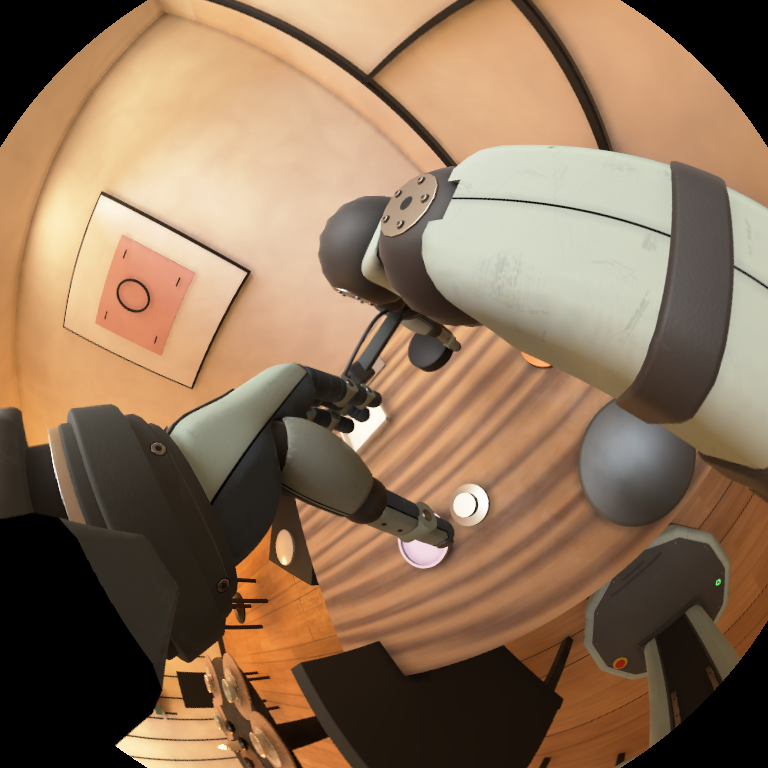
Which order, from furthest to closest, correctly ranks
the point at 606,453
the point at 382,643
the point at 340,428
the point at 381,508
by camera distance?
1. the point at 382,643
2. the point at 606,453
3. the point at 340,428
4. the point at 381,508

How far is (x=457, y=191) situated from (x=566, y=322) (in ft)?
0.165

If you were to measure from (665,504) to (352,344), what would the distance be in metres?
2.025

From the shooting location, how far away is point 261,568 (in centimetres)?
215.8

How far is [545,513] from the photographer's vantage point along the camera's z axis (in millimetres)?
299

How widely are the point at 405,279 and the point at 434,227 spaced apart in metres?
0.024

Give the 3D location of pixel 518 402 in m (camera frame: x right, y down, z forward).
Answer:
(0.213, 0.029, 0.394)

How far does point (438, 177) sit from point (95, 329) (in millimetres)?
2244

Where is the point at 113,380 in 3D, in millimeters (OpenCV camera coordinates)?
(-2060, -27, 1337)

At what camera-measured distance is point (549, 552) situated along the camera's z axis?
10.63 inches

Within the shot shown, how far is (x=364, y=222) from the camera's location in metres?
0.121

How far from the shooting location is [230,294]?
144.9 cm

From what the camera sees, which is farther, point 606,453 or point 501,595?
point 501,595

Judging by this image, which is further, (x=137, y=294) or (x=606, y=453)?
(x=137, y=294)

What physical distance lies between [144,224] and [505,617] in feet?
6.961

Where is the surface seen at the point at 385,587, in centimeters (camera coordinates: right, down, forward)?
(0.3, 38.8, 41.8)

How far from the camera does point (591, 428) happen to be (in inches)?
11.36

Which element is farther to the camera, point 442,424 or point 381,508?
point 442,424

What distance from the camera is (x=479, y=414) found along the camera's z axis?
1.435 ft

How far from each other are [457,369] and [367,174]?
1.557m

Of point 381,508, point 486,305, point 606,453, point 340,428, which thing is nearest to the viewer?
point 486,305

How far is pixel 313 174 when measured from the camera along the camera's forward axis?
124.1cm

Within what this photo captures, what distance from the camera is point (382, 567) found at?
1.453ft
